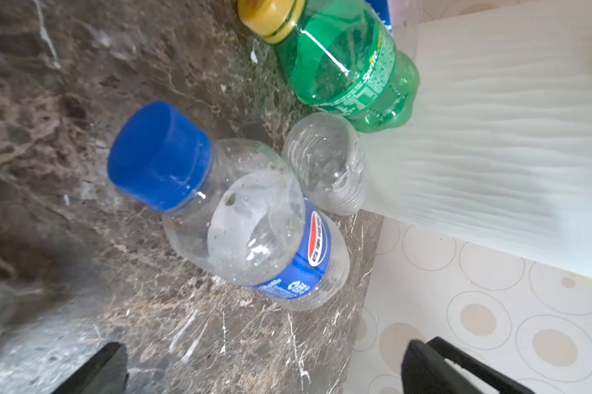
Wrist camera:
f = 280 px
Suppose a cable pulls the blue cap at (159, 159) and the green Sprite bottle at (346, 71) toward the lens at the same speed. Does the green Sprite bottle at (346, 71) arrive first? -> No
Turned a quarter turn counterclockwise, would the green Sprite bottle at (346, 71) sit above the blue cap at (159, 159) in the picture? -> Yes
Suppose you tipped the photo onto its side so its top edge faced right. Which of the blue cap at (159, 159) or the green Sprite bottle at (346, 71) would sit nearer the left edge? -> The blue cap
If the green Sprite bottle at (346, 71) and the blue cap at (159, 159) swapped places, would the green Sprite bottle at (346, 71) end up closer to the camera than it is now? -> Yes
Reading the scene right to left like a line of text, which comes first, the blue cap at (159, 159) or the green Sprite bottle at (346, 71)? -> The green Sprite bottle
